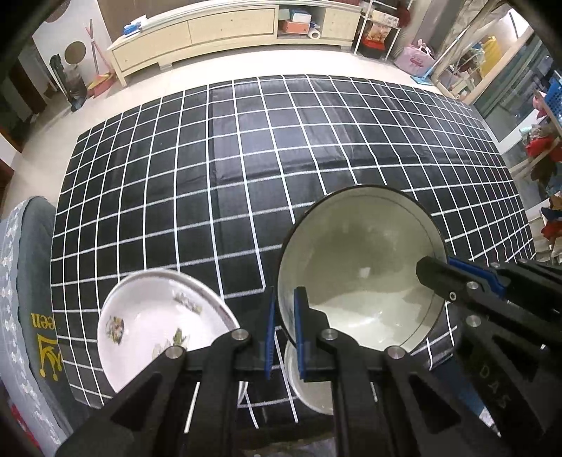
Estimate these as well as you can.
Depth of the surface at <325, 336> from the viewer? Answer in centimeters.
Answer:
~6.8 cm
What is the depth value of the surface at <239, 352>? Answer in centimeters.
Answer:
~6.4 cm
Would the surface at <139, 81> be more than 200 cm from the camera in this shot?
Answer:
no
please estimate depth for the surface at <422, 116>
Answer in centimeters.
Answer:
~40.5 cm
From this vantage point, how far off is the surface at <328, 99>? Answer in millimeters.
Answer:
~385 mm
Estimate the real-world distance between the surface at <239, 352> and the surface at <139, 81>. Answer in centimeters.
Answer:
~146.9 cm
